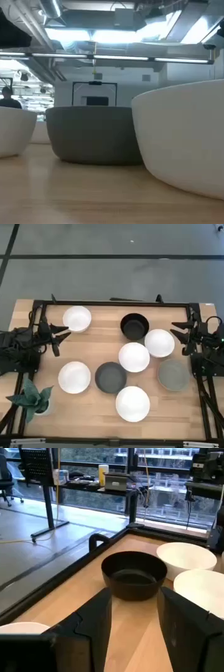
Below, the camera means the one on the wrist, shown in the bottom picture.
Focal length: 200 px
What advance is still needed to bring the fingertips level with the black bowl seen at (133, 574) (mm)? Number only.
409
